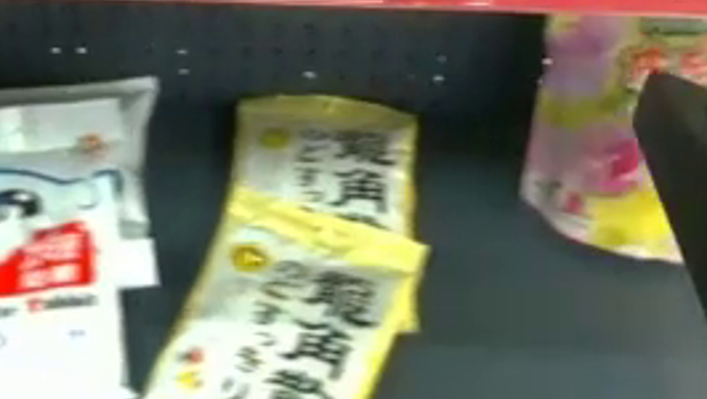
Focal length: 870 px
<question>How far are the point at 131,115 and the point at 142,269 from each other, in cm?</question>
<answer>13.1</answer>
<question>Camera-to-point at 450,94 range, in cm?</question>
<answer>67.6</answer>
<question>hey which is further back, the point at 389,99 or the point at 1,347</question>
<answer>point at 389,99</answer>
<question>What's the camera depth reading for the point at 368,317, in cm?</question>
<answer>55.8</answer>
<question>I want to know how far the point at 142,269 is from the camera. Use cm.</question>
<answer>56.0</answer>
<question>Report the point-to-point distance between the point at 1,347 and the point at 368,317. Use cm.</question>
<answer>22.5</answer>
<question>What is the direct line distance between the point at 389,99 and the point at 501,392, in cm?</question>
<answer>23.3</answer>
